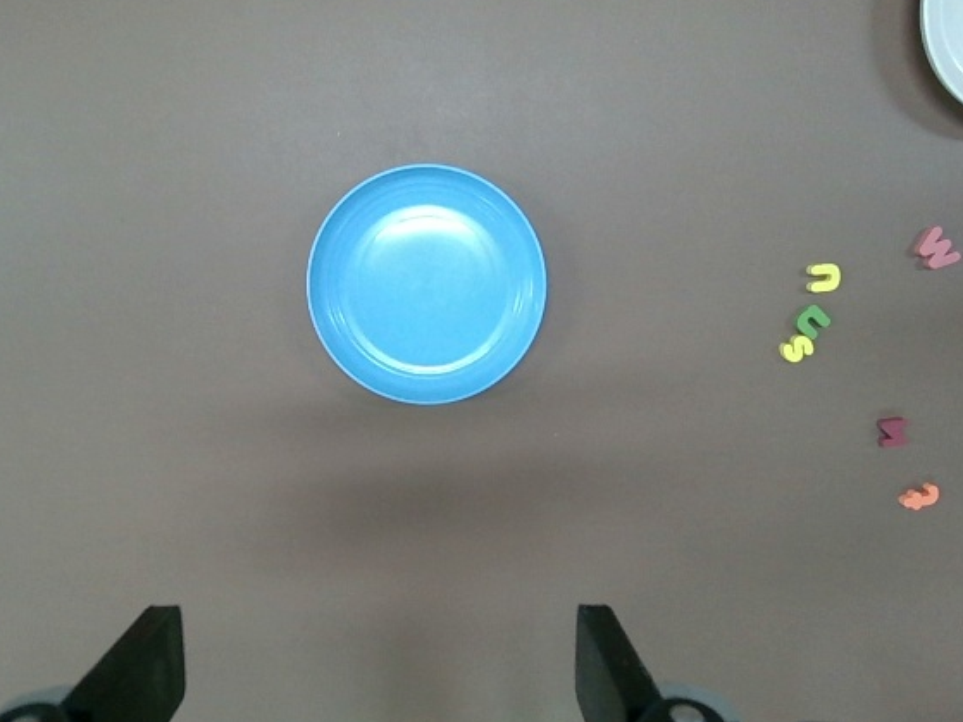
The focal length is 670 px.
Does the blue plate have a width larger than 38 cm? no
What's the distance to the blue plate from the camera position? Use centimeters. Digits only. 56.9
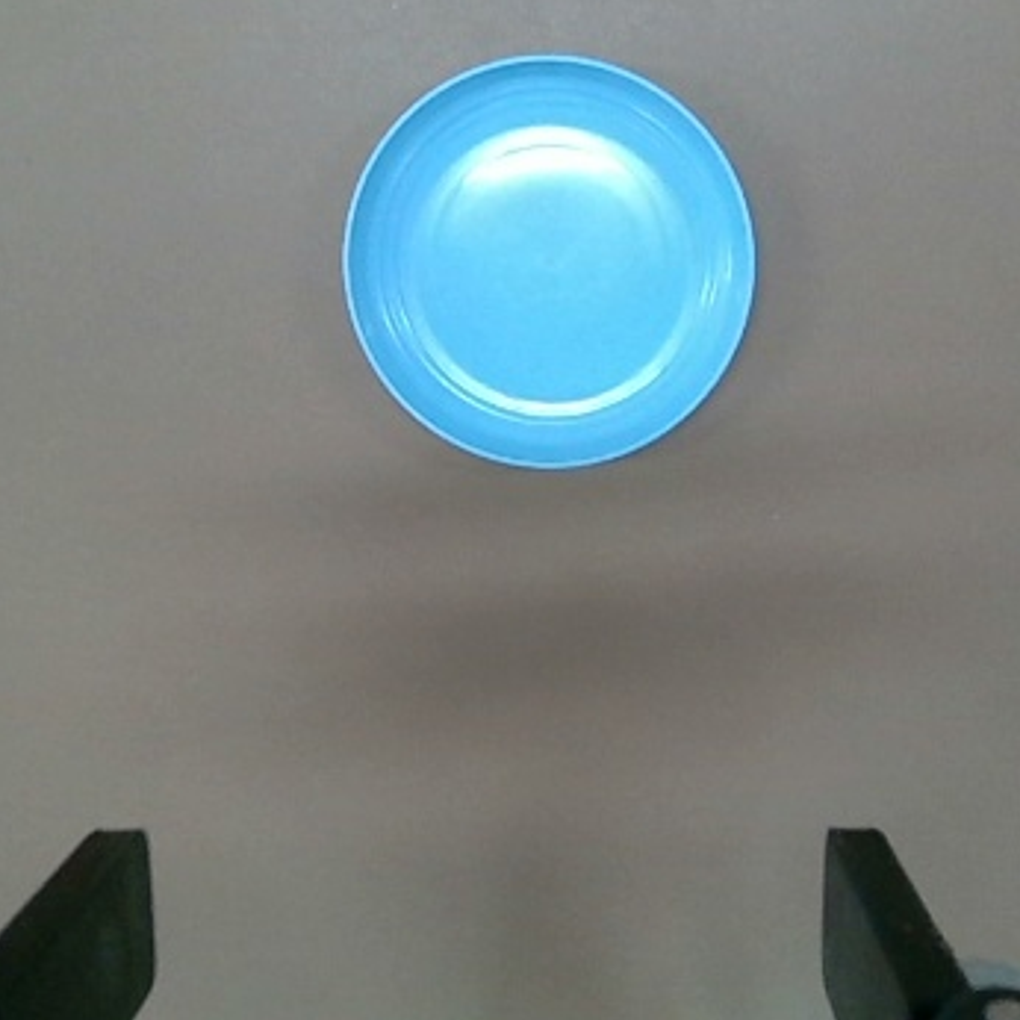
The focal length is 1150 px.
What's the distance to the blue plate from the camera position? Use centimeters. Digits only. 56.8
